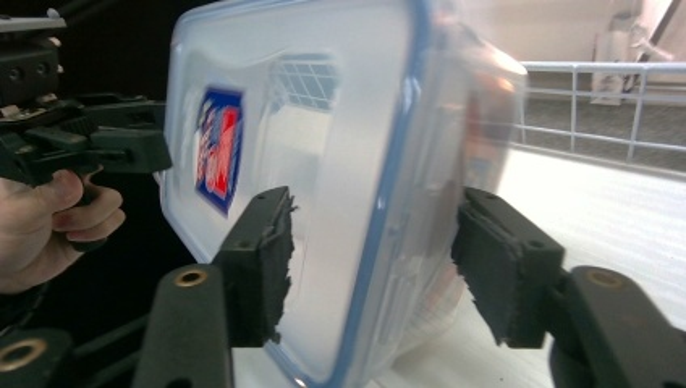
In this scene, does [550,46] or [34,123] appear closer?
[34,123]

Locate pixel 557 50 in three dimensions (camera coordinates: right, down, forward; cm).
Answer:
(85.9, -57.1, 139.5)

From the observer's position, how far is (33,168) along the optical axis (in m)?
0.191

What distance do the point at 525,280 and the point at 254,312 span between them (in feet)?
0.183

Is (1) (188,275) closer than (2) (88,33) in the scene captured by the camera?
Yes

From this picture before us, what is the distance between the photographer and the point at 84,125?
23.9 cm

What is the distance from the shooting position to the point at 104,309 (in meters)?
1.150

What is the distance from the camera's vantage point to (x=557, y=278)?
0.229 feet

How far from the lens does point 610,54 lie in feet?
3.995

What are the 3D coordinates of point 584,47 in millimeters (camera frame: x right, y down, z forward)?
(920, -554, 1324)

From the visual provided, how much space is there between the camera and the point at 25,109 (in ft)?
0.758

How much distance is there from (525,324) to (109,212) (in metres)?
0.304

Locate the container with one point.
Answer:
[324, 122]

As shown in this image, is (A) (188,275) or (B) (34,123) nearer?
(A) (188,275)

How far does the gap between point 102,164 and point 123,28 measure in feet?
3.291

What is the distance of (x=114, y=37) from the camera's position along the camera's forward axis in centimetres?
96.6

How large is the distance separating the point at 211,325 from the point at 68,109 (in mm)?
262

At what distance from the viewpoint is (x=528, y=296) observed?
0.232 ft
